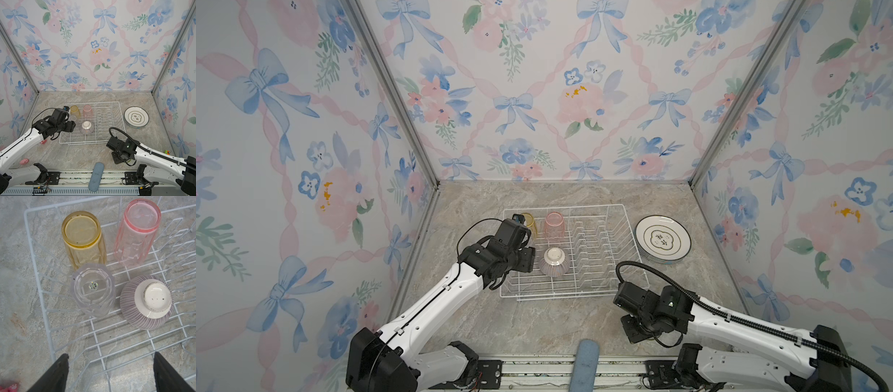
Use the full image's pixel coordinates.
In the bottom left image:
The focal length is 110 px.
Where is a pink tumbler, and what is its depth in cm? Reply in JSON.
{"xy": [137, 231], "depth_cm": 17.9}
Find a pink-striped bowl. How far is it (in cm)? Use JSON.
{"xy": [147, 301], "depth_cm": 19.0}
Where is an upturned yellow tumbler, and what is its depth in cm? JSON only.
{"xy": [83, 238], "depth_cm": 17.0}
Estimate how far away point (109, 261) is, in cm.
28.9
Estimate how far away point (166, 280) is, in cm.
28.7
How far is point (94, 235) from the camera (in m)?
0.17
